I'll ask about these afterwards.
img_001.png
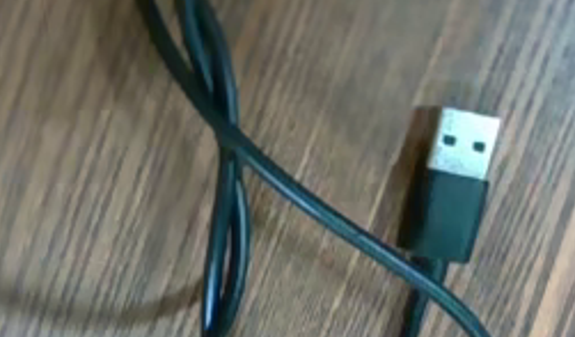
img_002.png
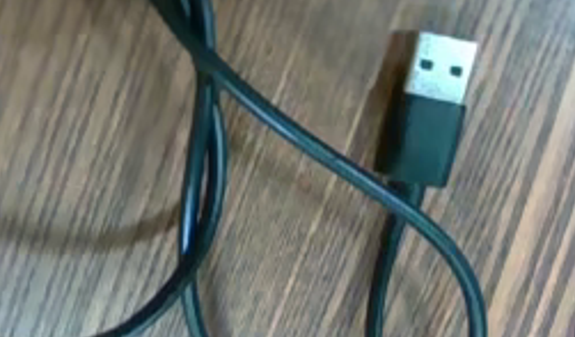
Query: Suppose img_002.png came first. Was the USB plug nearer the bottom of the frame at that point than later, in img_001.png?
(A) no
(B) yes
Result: A
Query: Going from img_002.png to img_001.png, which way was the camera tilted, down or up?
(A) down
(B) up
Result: B
